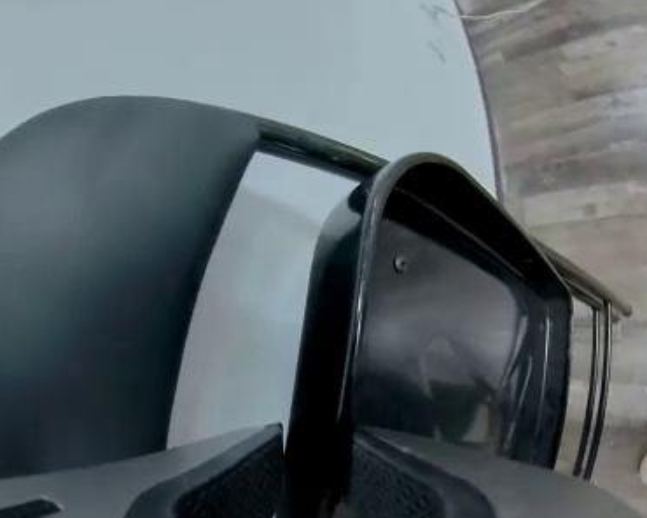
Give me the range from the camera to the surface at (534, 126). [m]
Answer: 0.638 metres
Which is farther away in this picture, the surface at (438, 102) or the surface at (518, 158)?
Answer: the surface at (518, 158)
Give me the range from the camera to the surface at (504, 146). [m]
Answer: 0.697 metres
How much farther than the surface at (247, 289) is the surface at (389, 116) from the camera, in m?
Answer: 0.176 metres
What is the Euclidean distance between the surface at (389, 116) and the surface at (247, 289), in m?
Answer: 0.357 metres
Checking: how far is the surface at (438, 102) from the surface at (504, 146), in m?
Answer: 0.338 metres
